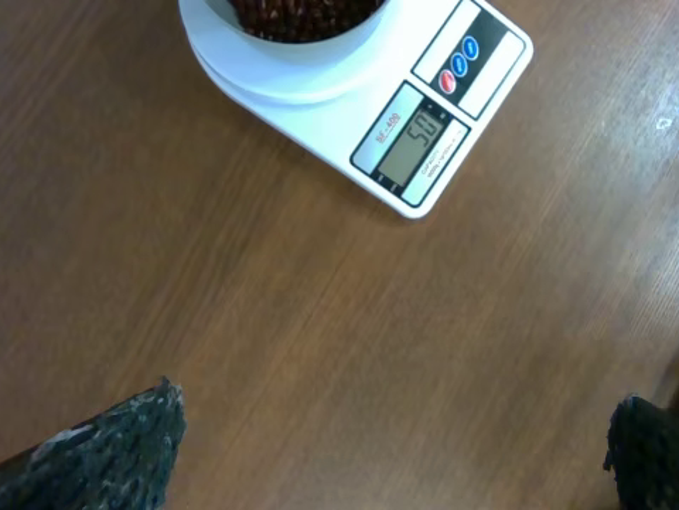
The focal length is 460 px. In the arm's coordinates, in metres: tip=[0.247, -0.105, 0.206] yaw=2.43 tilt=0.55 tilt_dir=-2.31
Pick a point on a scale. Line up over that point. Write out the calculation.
Scale: at (385, 94)
Where the gripper would land: (395, 335)
Error right in the image ≈ -0.009 m
Error up in the image ≈ 0.160 m
Image right, in the arm's axes = (cos(yaw), sin(yaw)) = (cos(2.43), sin(2.43)) = (-0.757, 0.653)
Image up, in the arm's axes = (-sin(yaw), cos(yaw)) = (-0.653, -0.757)
Move = error right × image right + error up × image up = -0.009 × (-0.757, 0.653) + 0.160 × (-0.653, -0.757) = (-0.098, -0.127) m
Goal = tip + move = (0.247, -0.105) + (-0.098, -0.127) = (0.149, -0.232) m
Length of the move = √((-0.098)² + (-0.127)²) = 0.160 m
Lined up before moving (within 0.02 m)? 0.160 ≥ 0.02, so no
